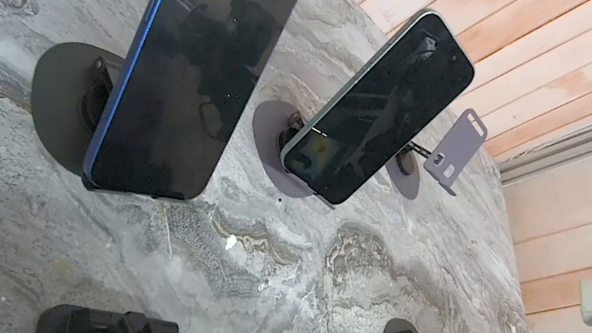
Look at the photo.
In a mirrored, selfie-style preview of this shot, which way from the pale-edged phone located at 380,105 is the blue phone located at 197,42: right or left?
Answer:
right
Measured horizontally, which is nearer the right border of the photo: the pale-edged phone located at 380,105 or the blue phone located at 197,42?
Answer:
the pale-edged phone
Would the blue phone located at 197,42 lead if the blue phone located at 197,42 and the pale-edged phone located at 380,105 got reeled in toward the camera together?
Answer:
yes
